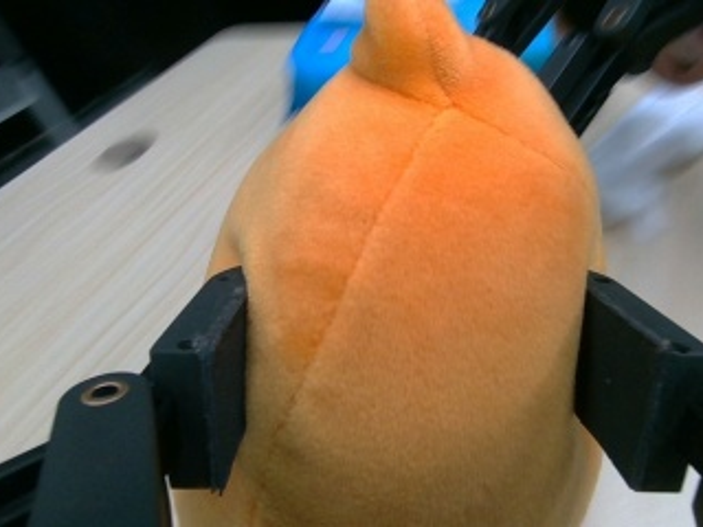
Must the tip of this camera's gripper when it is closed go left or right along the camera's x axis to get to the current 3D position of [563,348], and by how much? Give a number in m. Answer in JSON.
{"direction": "right", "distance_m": 0.024}

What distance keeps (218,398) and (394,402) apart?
0.027 meters

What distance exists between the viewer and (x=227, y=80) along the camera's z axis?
1.593 feet

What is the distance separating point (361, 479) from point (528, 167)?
0.191 ft

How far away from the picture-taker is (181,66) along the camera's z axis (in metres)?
0.539

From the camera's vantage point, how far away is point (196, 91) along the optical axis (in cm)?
48.1

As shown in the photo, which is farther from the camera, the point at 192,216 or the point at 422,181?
the point at 192,216

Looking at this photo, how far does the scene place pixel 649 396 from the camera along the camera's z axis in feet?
0.220

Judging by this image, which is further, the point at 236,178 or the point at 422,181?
the point at 236,178

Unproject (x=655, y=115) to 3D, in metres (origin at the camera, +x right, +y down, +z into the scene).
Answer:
(0.201, -0.098, 0.307)

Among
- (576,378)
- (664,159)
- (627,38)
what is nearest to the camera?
(576,378)

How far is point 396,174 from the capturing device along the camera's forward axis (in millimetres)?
79

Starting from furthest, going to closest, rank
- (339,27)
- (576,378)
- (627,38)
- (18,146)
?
(18,146) > (339,27) > (627,38) > (576,378)

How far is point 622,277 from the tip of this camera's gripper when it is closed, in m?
0.164

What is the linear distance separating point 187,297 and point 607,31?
236mm

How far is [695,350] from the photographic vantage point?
0.066 metres

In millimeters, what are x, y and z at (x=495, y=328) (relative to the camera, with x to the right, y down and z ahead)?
(23, 11, 77)

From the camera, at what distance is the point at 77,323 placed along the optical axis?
0.916 feet

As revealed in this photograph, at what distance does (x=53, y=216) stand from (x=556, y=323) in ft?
1.286

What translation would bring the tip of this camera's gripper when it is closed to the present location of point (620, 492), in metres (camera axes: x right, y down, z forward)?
(0.082, 0.073, 0.051)

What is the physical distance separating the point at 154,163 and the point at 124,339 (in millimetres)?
184

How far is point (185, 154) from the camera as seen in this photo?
1.293 feet

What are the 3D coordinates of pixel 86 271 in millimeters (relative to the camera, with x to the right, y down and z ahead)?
(-171, 5, 312)

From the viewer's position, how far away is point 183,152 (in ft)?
1.301

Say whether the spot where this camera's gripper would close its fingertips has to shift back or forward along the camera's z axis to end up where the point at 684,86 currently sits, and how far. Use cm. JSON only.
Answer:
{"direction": "forward", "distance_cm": 7.9}

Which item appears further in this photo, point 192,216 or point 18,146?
point 18,146

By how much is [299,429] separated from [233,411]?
0.43 inches
